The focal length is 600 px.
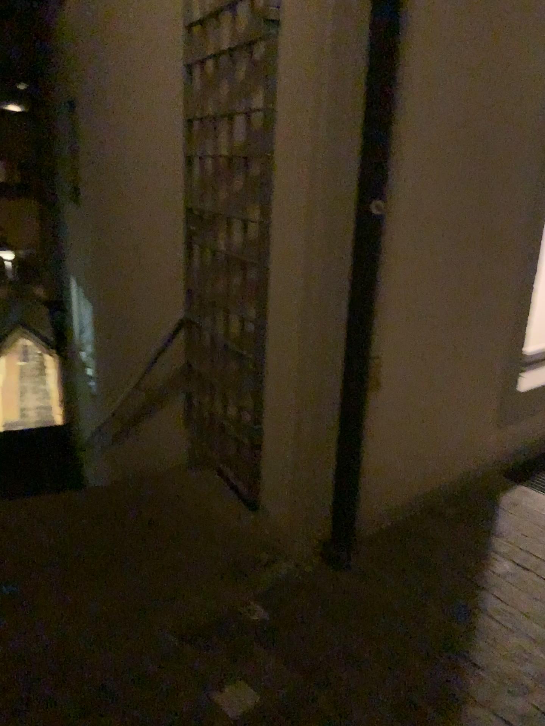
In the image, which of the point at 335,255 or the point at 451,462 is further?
the point at 451,462

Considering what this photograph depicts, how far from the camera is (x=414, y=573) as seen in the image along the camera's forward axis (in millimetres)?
2146

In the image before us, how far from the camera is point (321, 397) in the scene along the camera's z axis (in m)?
1.98

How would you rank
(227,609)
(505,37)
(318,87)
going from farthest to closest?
1. (505,37)
2. (227,609)
3. (318,87)

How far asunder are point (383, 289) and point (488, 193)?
0.70m

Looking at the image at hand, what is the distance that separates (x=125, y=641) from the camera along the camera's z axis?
5.81ft

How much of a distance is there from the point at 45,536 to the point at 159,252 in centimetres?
223

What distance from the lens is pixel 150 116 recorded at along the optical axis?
12.8 feet

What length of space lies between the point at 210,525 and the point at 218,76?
190 centimetres

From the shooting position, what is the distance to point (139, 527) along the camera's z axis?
2326mm

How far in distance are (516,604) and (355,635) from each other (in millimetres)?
590

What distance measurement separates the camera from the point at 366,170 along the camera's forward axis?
5.60 feet

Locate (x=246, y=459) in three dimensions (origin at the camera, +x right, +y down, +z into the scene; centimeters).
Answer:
(-11, 45, 261)

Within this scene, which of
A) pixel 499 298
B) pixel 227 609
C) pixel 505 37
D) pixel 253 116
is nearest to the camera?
pixel 227 609

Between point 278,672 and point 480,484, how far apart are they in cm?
141

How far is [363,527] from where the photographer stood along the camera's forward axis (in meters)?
2.30

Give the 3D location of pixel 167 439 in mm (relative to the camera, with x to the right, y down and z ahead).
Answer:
(-730, 594, 4238)

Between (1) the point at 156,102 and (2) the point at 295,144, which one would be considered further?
(1) the point at 156,102

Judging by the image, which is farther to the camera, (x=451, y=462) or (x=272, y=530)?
(x=451, y=462)

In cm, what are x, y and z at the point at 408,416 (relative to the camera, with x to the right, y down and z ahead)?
(52, 23, 227)

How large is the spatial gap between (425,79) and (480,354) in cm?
112

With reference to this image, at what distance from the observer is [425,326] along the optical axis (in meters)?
2.19

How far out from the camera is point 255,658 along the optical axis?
5.69 ft
